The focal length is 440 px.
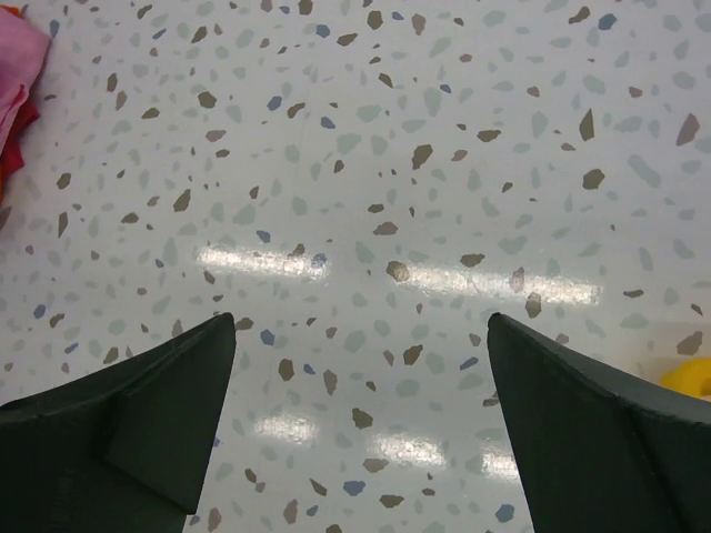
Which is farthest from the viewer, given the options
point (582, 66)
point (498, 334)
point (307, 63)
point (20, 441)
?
point (307, 63)

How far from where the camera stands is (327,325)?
37.8 cm

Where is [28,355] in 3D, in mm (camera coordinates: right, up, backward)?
(-336, -82, -431)

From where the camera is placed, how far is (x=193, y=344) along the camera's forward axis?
0.114m

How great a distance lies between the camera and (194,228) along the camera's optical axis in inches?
16.18

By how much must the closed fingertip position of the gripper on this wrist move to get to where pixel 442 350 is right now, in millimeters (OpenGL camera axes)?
(65, -45, -209)

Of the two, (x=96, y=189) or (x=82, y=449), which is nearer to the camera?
(x=82, y=449)

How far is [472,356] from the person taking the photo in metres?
0.354

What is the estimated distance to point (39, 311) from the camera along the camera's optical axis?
0.434 meters

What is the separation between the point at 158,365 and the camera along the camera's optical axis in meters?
0.097

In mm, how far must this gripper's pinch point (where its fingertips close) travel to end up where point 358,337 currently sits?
226

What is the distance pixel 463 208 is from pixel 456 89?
10.6cm

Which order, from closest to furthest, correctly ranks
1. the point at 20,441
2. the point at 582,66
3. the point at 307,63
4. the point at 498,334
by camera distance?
the point at 20,441 → the point at 498,334 → the point at 582,66 → the point at 307,63

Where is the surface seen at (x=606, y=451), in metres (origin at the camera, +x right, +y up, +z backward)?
(0.043, -0.032, -0.078)

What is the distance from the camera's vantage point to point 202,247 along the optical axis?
40.8 cm

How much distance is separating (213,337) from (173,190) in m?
0.337

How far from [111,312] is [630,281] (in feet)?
1.509

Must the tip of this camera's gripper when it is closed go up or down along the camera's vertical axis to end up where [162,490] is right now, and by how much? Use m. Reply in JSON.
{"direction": "down", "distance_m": 0.031}

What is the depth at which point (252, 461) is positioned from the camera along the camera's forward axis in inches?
14.90

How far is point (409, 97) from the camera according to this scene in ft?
1.264

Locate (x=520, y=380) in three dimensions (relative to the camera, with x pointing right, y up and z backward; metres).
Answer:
(0.043, -0.029, -0.120)

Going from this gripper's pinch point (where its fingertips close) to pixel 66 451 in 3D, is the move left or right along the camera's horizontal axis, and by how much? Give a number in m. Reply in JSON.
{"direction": "left", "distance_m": 0.044}

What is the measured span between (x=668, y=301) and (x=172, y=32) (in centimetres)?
51.4

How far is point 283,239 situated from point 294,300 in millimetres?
56

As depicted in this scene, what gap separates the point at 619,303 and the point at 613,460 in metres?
0.305

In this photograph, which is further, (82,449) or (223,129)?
(223,129)

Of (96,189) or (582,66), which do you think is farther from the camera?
(96,189)
